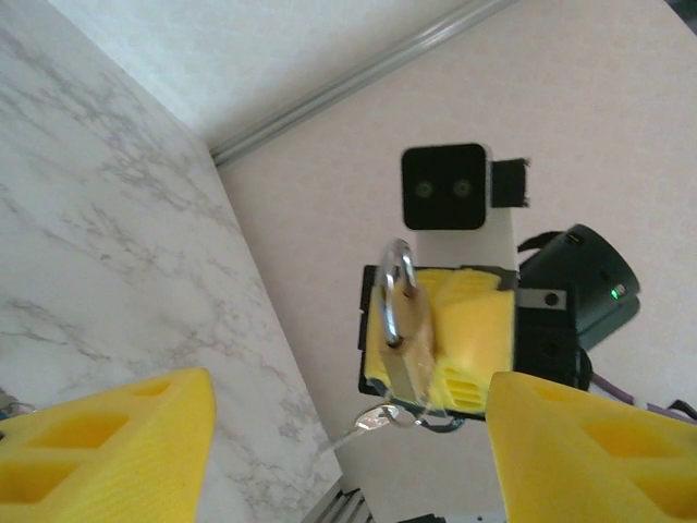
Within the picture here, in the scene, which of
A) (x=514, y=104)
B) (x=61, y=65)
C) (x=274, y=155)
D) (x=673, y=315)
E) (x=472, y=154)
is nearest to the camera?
(x=472, y=154)

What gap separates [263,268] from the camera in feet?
2.853

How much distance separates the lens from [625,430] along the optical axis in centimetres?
7.0

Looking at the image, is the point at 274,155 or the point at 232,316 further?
the point at 274,155

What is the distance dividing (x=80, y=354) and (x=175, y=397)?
29.3 centimetres

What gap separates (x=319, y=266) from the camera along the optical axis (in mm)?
846

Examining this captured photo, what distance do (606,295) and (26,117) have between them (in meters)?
0.493

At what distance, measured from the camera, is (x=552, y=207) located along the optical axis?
782 mm

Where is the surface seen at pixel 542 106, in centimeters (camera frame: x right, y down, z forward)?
(38.2, -29.9, 82.5)

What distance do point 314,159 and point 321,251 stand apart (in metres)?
0.202

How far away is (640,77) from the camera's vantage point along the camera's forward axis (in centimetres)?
79.5

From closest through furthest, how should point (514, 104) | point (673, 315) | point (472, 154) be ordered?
point (472, 154), point (673, 315), point (514, 104)

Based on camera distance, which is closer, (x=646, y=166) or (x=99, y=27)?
(x=99, y=27)

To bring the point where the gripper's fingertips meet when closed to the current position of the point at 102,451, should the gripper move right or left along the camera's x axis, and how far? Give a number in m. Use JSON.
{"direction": "left", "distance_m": 0.036}

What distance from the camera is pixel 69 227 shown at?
0.370 m

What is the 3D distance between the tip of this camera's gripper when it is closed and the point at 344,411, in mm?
720

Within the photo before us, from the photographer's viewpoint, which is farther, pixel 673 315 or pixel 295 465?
pixel 673 315

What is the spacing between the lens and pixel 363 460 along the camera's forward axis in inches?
29.54

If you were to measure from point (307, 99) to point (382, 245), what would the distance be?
0.356 m

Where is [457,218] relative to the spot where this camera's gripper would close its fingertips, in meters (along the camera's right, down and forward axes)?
(0.052, -0.049, 0.109)

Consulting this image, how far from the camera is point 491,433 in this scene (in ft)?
0.311

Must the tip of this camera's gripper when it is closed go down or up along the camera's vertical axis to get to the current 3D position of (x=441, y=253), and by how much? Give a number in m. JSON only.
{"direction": "up", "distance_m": 0.033}

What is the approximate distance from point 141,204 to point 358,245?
427 mm

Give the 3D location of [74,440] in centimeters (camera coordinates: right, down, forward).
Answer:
(-4.6, 3.1, 7.1)

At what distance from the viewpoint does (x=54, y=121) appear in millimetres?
429

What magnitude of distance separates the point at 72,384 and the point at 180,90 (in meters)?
0.615

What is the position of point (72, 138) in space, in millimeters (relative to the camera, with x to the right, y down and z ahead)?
(-288, -127, 443)
